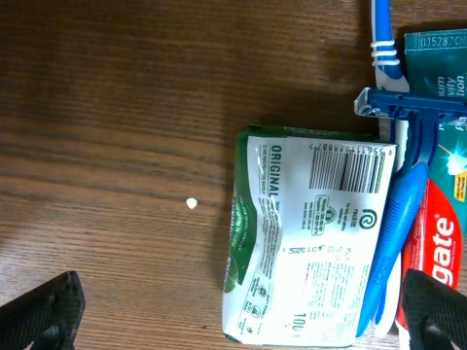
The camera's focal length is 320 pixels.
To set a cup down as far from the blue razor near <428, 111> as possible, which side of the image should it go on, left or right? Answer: Left.
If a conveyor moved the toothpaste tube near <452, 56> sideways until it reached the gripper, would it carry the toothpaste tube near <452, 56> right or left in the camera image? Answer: Left.
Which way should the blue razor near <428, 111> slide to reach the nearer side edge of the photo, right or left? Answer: Right.
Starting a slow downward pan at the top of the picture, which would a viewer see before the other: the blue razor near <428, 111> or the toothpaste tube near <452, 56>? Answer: The toothpaste tube.
